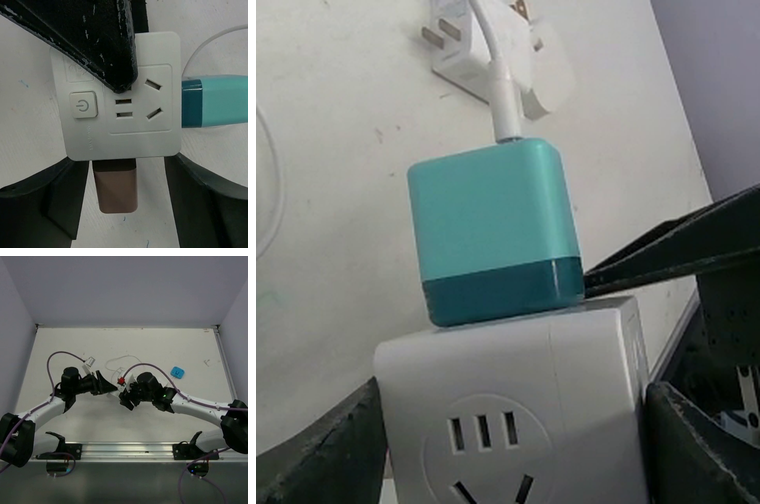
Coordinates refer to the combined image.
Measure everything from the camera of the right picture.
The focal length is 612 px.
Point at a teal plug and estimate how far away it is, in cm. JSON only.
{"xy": [497, 227], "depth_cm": 15.4}
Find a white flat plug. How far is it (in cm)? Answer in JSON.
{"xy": [523, 44], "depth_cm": 37.3}
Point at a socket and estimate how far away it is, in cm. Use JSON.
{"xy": [513, 454], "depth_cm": 13.4}
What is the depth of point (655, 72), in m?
0.638
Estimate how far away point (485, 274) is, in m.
0.154
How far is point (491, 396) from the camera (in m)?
0.134
